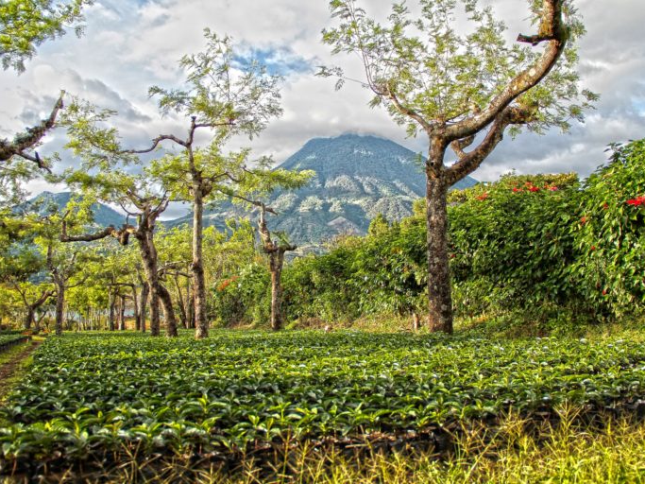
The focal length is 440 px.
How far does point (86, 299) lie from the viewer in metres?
45.6

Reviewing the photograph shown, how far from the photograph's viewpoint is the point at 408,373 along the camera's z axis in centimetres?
423

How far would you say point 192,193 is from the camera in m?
15.4

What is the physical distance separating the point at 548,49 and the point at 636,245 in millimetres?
3826

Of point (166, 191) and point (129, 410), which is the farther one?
point (166, 191)

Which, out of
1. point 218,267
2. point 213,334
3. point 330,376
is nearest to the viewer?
point 330,376

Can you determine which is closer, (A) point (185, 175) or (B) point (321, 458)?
(B) point (321, 458)

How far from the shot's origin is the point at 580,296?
864 centimetres

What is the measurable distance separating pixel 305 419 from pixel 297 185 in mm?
13437

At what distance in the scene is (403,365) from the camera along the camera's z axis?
4.82m

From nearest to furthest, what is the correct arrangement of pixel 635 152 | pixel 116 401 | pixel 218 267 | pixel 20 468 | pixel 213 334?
pixel 20 468 → pixel 116 401 → pixel 635 152 → pixel 213 334 → pixel 218 267

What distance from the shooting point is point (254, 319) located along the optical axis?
25.7 metres

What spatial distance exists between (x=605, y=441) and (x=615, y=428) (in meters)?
0.19

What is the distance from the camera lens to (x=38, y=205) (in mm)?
21020

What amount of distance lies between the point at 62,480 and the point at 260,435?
1036 mm

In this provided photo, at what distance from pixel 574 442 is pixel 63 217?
21.9 meters

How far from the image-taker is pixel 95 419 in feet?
9.14

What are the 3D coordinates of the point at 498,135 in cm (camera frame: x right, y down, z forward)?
(412, -249, 1019)

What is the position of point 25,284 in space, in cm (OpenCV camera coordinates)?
(-2391, 339, 3564)

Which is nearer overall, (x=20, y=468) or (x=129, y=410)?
(x=20, y=468)

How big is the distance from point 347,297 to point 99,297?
37287mm

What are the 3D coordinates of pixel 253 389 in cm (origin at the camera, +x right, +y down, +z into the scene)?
(-60, 129, 383)

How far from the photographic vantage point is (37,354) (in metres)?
8.19
